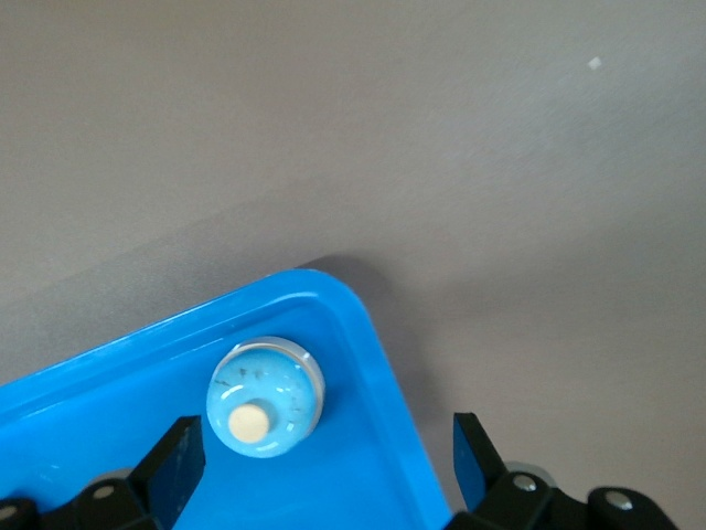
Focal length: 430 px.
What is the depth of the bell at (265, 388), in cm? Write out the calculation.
Actual span ≈ 6.2 cm
Edge pixels: (265, 337), (265, 457)
Apparent span = 457 - 337 = 120 px
Distance from the camera = focal length · actual span / apparent span = 430 · 6.2 / 120 = 22.2 cm
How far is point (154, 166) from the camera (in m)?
0.243
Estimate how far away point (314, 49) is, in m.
0.231
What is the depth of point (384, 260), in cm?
24.2
